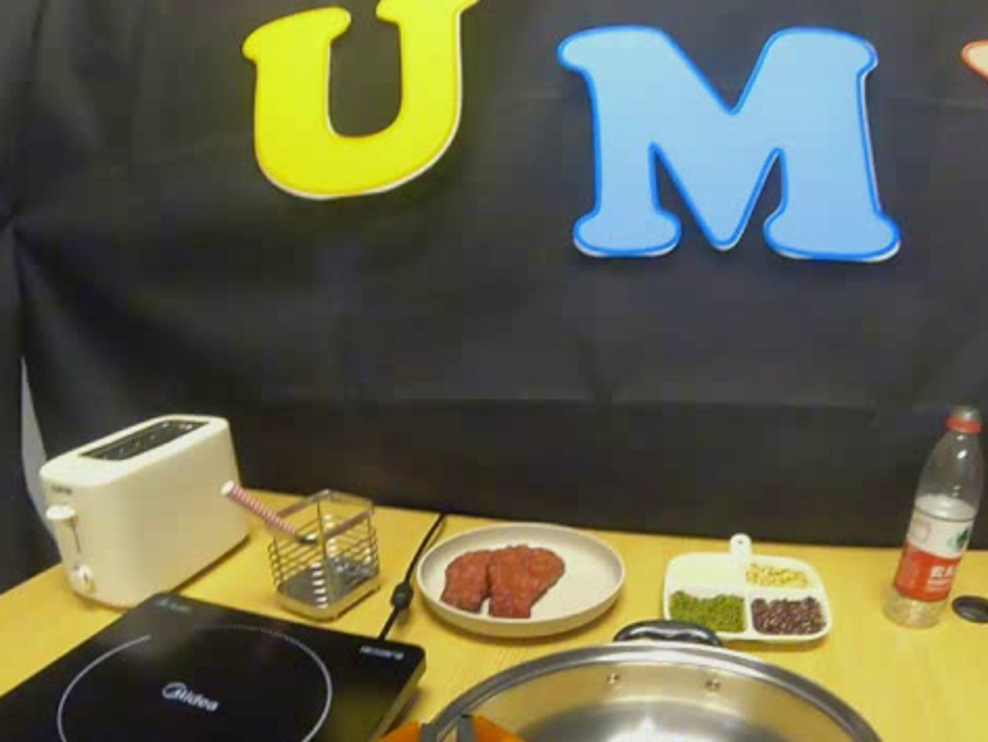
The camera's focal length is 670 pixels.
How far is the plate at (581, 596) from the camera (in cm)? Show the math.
True size ≈ 21.0 cm
Opposite edges: (414, 580), (623, 580)
Size in pixels = 623 − 414 = 209 px
Depth = focal length × true size ÷ size in pixels = 670 × 21.0 ÷ 209 = 67.3 cm
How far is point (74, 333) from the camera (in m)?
0.913
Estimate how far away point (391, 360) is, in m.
0.812
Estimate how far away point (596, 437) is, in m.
0.747
